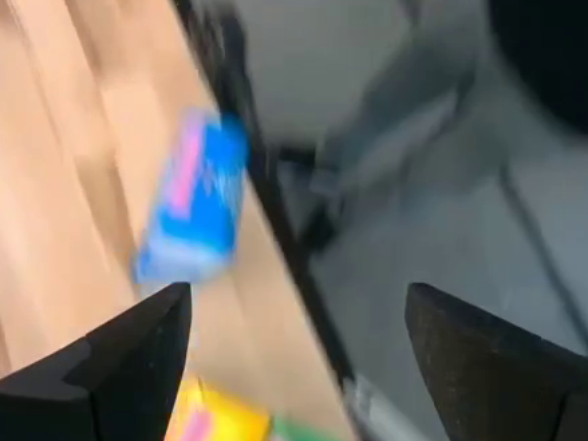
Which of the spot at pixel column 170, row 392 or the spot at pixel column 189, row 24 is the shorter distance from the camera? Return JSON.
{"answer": "spot at pixel column 170, row 392"}
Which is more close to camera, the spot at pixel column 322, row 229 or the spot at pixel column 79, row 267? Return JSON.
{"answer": "spot at pixel column 79, row 267"}
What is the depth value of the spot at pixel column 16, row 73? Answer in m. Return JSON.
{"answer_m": 0.324}
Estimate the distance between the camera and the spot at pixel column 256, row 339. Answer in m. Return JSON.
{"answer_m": 0.342}
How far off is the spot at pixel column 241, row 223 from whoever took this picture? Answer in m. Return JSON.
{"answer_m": 0.367}
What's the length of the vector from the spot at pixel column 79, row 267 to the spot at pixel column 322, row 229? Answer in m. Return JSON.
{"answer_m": 0.209}
